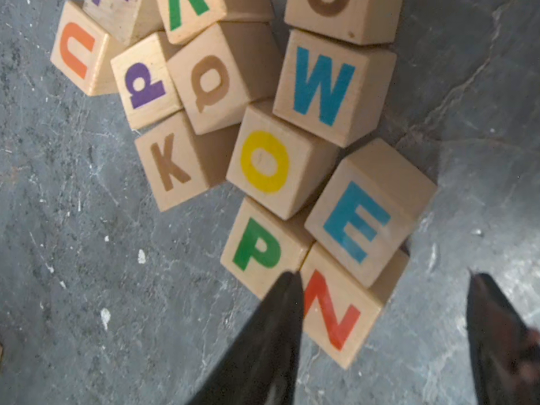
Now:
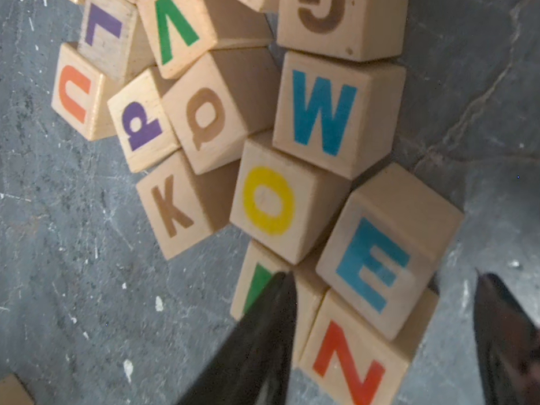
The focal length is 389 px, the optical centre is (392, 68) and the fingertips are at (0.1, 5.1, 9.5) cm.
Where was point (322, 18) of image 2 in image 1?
[329, 2]
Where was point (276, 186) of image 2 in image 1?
[273, 150]
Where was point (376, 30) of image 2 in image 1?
[376, 18]
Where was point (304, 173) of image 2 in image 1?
[301, 140]
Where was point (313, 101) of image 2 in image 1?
[314, 76]
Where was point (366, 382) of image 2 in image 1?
[342, 323]
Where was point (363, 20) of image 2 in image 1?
[366, 8]
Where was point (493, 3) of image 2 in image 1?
[478, 4]
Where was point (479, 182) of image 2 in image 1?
[453, 159]
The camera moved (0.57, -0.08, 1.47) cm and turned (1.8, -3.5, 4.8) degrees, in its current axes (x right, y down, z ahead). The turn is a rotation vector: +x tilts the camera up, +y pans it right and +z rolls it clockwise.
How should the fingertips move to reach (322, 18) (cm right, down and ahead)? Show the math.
Same point in image 1: (329, 2)
Lens distortion: small
With the camera's turn undone = (329, 2) rotated by (-1.8, 3.5, -4.8) degrees = (349, 19)
Parallax in x = 349 - 322 = 27 px
Pixels from centre = 349 - 392 = -43 px
Depth = (focal length · move right - pixels from centre · move ahead) / parallax = (389 · 0.57 - (-43) · 1.47) / 27 = (221.73 - (-63.21)) / 27 = 284.94 / 27 = 10.6 cm
Right of the camera = (x - centre x) · depth / focal length = (322 - 392) · 10.6 / 389 = -1.9 cm
Down from the camera = (y - centre y) · depth / focal length = (18 - 68) · 10.6 / 389 = -1.4 cm
Offset = (right, down, depth) - fingertips = (-1.9, -1.4, 10.6) - (0.1, 5.1, 9.5) = (-2.0, -6.5, 1.1) cm
Between the fingers? no
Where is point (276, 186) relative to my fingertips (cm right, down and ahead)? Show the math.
Same point in image 1: (273, 150)
Lens distortion: small
With the camera's turn undone = (273, 150) rotated by (-1.8, 3.5, -4.8) degrees = (305, 170)
Parallax in x = 305 - 276 = 29 px
Pixels from centre = 305 - 392 = -87 px
Depth = (focal length · move right - pixels from centre · move ahead) / parallax = (389 · 0.57 - (-87) · 1.47) / 29 = (221.73 - (-127.89)) / 29 = 349.62 / 29 = 12.1 cm
Right of the camera ≈ -3.6 cm
Down from the camera ≈ 3.4 cm
Offset = (right, down, depth) - fingertips = (-3.6, 3.4, 12.1) - (0.1, 5.1, 9.5) = (-3.7, -1.7, 2.6) cm
Between the fingers? no
